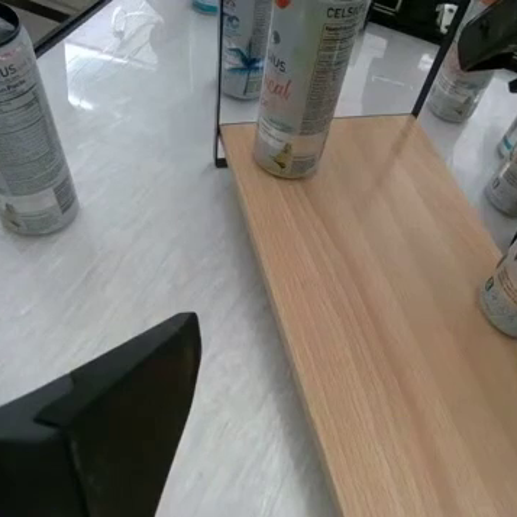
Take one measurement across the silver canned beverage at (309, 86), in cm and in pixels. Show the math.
True size ≈ 5.2 cm
Edges: (264, 80), (340, 91)
Apparent size = √((340 - 264)² + (91 - 80)²) = 77 px
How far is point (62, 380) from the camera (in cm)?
7.1
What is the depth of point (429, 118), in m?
0.552
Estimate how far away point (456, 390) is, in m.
0.306
